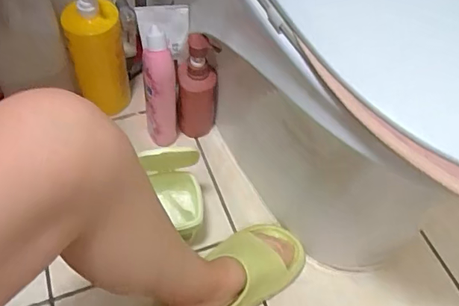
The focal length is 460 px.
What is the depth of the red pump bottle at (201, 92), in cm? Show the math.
Edge pixels: (200, 33), (195, 138)
Actual size ≈ 19.2 cm
Apparent size = √((200 − 195)² + (138 − 33)²) = 105 px
Distance from the camera = focal length × actual size / apparent size = 460 × 19.2 / 105 = 84.1 cm
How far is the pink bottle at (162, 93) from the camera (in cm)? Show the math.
Edge pixels: (155, 24), (164, 147)
Actual size ≈ 21.0 cm
Apparent size = √((164 − 155)² + (147 − 24)²) = 123 px
Distance from the camera = focal length × actual size / apparent size = 460 × 21.0 / 123 = 78.5 cm
